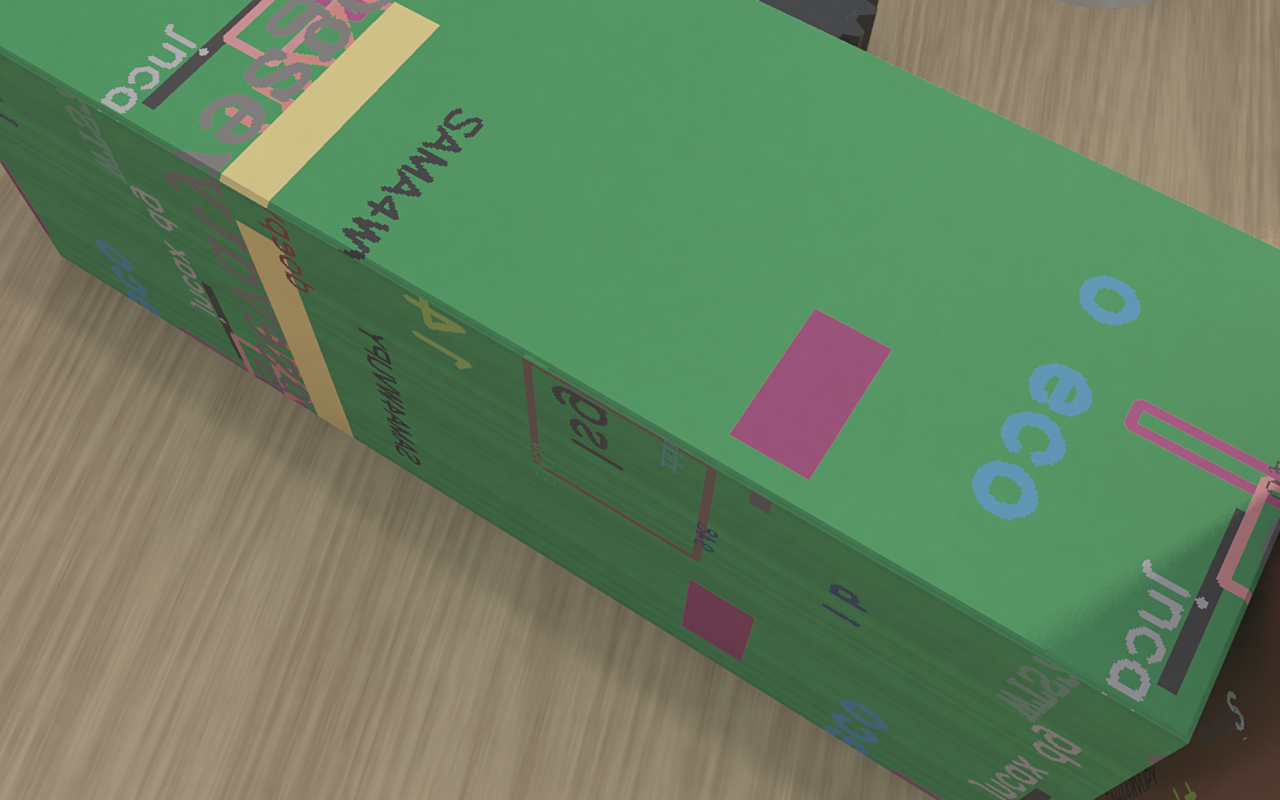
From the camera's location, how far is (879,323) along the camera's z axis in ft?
0.561

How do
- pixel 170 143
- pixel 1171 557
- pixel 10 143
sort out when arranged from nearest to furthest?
pixel 1171 557, pixel 170 143, pixel 10 143

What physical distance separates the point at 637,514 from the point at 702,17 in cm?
7.6

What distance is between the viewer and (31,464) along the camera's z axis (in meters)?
0.238

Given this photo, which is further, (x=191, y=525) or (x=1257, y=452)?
(x=191, y=525)

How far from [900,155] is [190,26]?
10.7cm

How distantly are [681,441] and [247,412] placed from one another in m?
0.114

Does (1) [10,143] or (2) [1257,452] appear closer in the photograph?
(2) [1257,452]

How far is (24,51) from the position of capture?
0.621 feet

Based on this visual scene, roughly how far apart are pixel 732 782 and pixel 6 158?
0.167 metres

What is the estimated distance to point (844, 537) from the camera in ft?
0.514

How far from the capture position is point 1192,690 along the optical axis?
0.148 m

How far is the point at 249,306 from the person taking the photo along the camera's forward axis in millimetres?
215

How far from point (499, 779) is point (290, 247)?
0.093 meters

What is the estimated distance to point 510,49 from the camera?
192 mm

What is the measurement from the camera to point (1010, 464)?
6.36 inches

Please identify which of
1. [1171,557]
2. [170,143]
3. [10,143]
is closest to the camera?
[1171,557]

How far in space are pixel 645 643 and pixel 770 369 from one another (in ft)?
0.248

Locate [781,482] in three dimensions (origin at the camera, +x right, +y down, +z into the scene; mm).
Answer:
(18, 10, 160)

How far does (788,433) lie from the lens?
0.163 metres

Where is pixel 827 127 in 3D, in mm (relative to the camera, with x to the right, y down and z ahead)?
(27, -39, 186)

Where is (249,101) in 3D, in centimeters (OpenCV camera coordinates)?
(-5.6, -4.3, 18.6)
